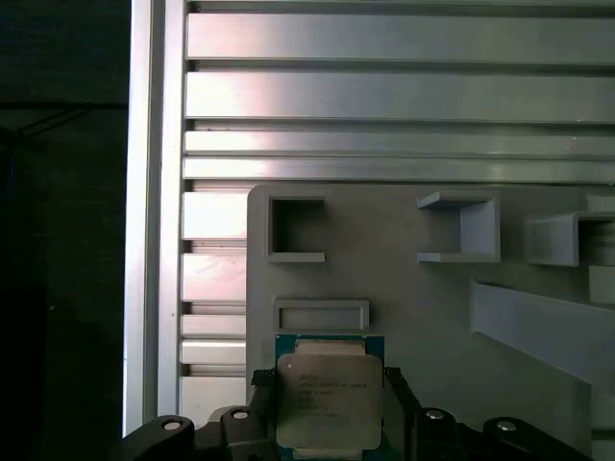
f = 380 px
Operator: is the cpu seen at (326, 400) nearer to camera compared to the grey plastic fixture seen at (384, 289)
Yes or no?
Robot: yes
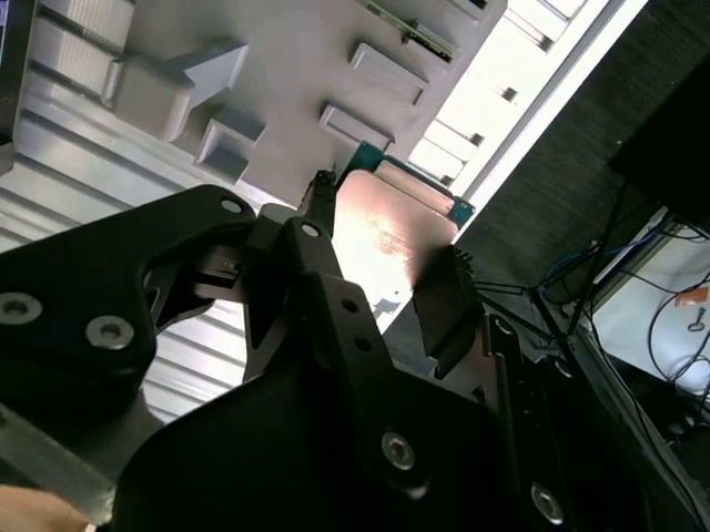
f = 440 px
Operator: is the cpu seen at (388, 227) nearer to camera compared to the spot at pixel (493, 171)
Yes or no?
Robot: yes
